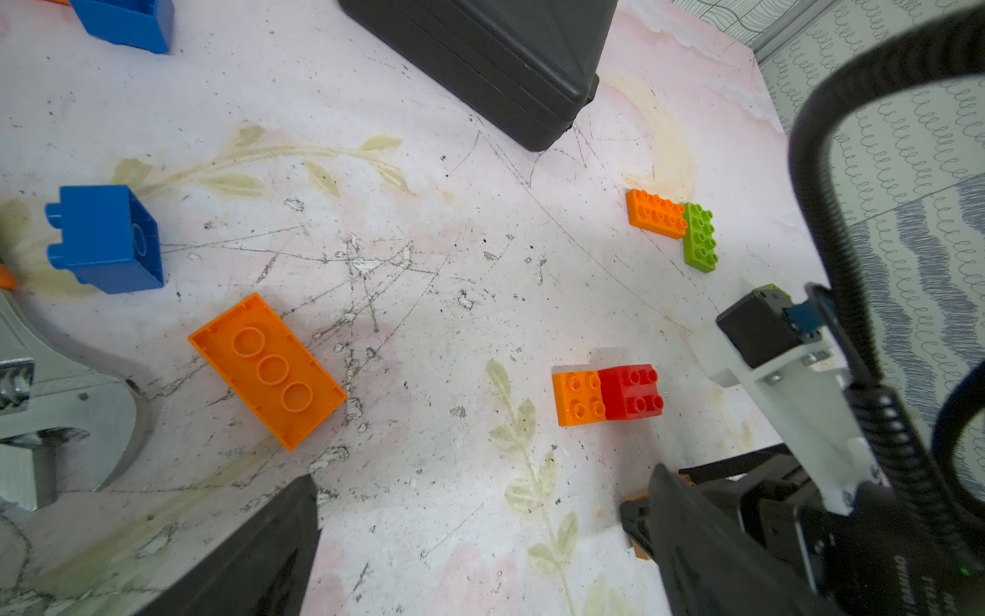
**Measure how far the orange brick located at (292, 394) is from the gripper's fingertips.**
10.9 centimetres

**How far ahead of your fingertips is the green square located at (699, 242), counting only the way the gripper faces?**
26.0 centimetres

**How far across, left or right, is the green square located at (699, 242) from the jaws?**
right: 20.8 centimetres

